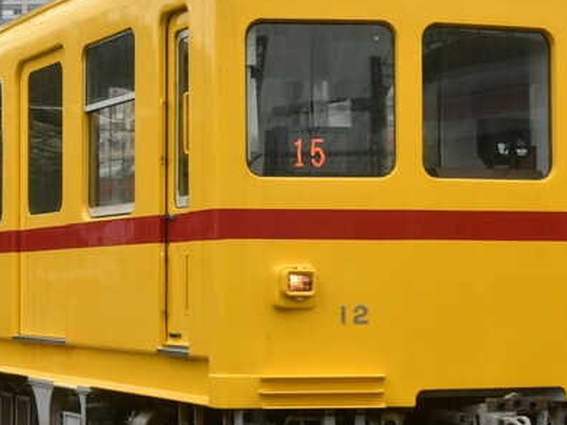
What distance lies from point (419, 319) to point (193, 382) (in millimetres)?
1087

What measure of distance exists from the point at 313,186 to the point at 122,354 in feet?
5.44

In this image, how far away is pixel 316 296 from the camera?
718 centimetres

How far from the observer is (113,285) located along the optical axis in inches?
327

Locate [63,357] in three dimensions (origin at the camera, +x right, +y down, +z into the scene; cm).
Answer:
(-128, 84, 915)

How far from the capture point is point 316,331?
7178mm

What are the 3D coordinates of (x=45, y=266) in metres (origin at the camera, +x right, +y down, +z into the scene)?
(-1.41, 0.32, 9.32)

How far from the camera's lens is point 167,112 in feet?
25.4

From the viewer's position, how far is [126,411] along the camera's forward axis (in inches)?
346

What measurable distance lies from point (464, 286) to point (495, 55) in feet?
3.72

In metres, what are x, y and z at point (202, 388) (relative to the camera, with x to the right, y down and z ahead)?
(-0.37, 0.80, 7.25)

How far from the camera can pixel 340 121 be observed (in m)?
7.37

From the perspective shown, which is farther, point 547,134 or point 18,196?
point 18,196

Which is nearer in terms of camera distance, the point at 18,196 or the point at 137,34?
the point at 137,34

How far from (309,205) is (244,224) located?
332 millimetres

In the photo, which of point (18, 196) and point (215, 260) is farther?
point (18, 196)

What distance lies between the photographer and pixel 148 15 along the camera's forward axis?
313 inches

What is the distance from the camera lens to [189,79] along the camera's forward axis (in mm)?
7465

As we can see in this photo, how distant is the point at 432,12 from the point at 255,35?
2.92 ft

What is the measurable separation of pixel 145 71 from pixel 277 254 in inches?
54.0

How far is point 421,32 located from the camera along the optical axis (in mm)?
7496
